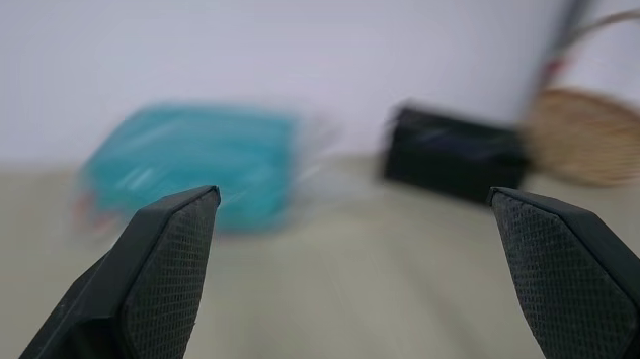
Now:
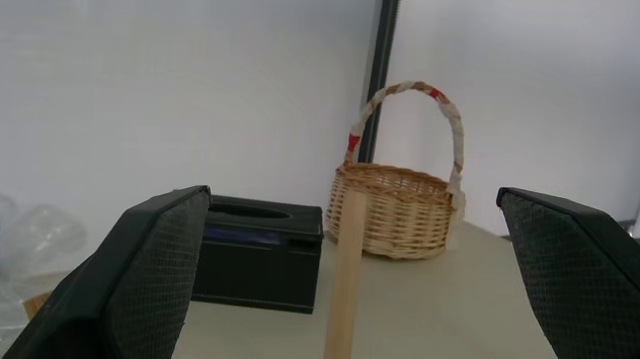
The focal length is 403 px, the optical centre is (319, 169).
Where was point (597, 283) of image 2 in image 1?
on the gripper
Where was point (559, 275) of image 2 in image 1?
on the gripper
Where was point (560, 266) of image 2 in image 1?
on the gripper
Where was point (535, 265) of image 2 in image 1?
on the gripper
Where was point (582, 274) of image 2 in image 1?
on the gripper
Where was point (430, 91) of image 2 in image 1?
out of view
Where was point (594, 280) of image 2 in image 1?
on the gripper
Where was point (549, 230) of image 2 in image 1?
on the gripper
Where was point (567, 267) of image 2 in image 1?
on the gripper
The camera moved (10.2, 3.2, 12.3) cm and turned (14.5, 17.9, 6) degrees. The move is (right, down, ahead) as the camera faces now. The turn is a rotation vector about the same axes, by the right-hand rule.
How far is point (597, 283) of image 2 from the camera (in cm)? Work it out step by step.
In image 1: it moves with the camera, so can't triangulate
Depth ≈ 6.7 cm
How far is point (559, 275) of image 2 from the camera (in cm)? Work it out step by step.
In image 1: it moves with the camera, so can't triangulate
Depth ≈ 7.8 cm
